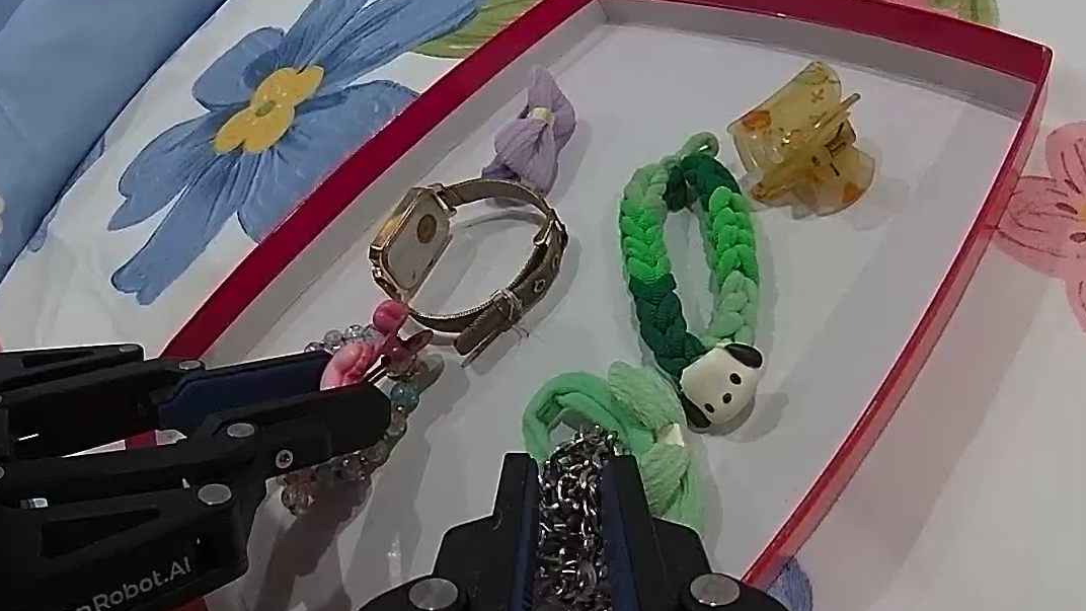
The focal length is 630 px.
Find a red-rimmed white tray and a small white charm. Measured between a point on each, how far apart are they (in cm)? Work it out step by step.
Red-rimmed white tray: at (655, 57), depth: about 24.0 cm
Small white charm: at (717, 386), depth: about 13.4 cm
Gap across the image: about 12.1 cm
Depth gap = 24.0 - 13.4 = 10.6 cm
Total distance = sqrt(gap across the image^2 + depth gap^2) = sqrt(12.1^2 + 10.6^2) = 16.1 cm
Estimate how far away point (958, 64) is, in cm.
16.2
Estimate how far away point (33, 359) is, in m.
0.138
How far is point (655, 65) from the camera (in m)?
0.236
